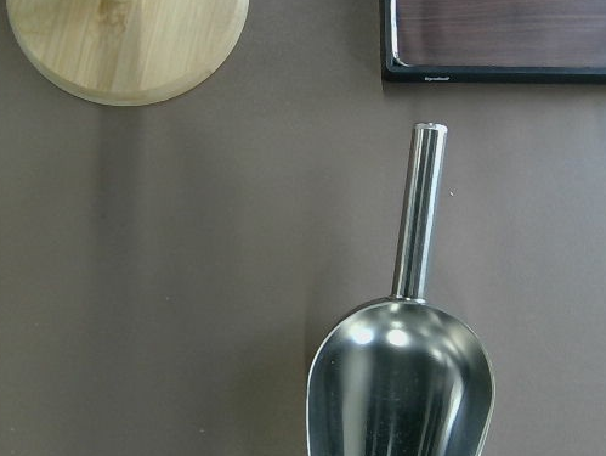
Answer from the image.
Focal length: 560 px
Question: Q: distance between the surface at (x=111, y=252) and the surface at (x=408, y=95) in cm? Leave out the unit.
Answer: 20.7

Question: What's the camera's distance to the surface at (x=439, y=76) in cm? Leave out the unit.
Answer: 34.5

Question: I'd like the distance from the camera to the surface at (x=354, y=388). Answer in cm. Leave out the unit.
Answer: 30.2

Question: distance from camera to the surface at (x=457, y=259) in cm? Leave out the unit.
Answer: 34.2

Question: Let me know the depth of the surface at (x=491, y=96). Answer in cm. Leave out the unit.
Answer: 35.4

Question: depth from camera for the surface at (x=67, y=228)
Answer in cm. Leave out the unit.
Answer: 33.7

Question: From the camera, how far is the surface at (x=111, y=252) in cm? Leave out the unit.
Answer: 33.6

